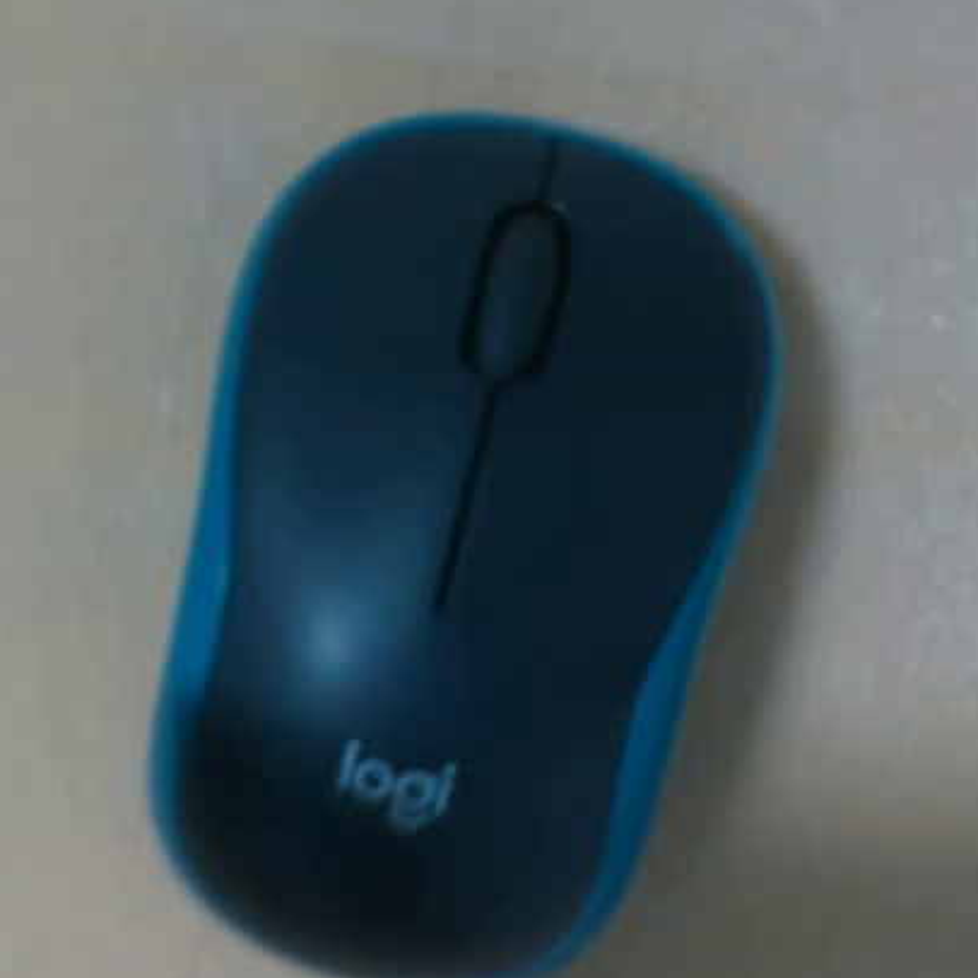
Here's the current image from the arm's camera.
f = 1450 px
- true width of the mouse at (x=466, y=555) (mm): 57
